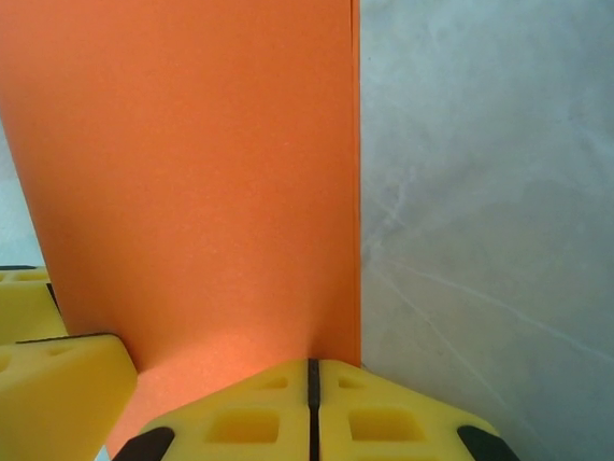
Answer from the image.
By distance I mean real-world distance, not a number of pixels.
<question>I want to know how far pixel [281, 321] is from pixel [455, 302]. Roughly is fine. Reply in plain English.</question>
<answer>The estimated distance from pixel [455, 302] to pixel [281, 321] is 39mm.</answer>
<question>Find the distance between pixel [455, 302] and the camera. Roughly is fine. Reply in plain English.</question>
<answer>Pixel [455, 302] lies at roughly 68mm from the camera.</answer>
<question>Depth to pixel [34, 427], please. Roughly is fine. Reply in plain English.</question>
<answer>From the lens, pixel [34, 427] is about 82mm away.</answer>
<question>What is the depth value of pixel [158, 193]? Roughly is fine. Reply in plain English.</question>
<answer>Measured from the camera, pixel [158, 193] is 91mm away.</answer>
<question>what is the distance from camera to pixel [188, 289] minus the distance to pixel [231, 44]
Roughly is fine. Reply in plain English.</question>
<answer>The depth of pixel [188, 289] exceeds that of pixel [231, 44] by 23mm.</answer>
